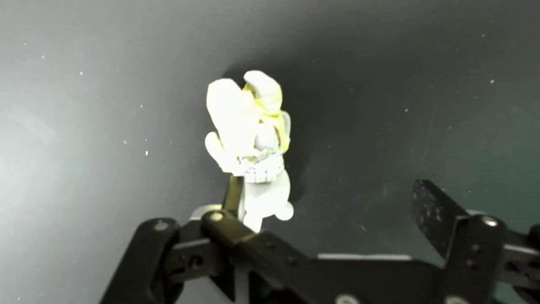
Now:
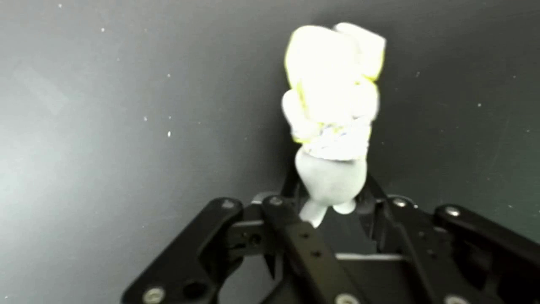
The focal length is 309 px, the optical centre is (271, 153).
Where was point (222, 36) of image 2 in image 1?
[183, 71]
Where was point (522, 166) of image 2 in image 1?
[448, 157]
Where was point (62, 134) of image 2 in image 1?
[55, 160]
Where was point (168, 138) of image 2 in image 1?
[146, 157]
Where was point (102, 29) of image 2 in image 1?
[80, 73]
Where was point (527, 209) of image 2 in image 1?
[458, 191]
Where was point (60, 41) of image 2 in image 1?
[46, 85]
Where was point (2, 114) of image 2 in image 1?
[1, 147]
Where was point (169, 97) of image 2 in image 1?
[144, 123]
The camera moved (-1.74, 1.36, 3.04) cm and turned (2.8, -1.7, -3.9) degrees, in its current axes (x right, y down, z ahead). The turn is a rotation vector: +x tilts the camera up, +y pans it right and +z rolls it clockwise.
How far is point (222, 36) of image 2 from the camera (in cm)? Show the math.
In image 1: (183, 71)
Lens distortion: small
Without the rotation = (183, 71) rotated by (-2.8, 1.7, 3.9) degrees = (199, 82)
Shift in y = 82 - 36 = 46 px
Pixels from centre = 82 - 153 = -71 px
Depth = (focal length * move down - pixels from centre * move ahead) / shift = (309 * 1.36 - (-71) * 3.04) / 46 = (420.24 - (-215.84)) / 46 = 636.08 / 46 = 13.8 cm
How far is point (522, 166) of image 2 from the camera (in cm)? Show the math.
In image 1: (448, 157)
Lens distortion: small
Without the rotation = (448, 157) rotated by (-2.8, 1.7, 3.9) degrees = (460, 185)
Shift in x = 460 - 522 = -62 px
Pixels from centre = 460 - 271 = 189 px
Depth = (focal length * move right - pixels from centre * move ahead) / shift = (309 * (-1.74) - 189 * 3.04) / (-62) = (-537.66 - 574.56) / (-62) = -1112.22 / (-62) = 17.9 cm
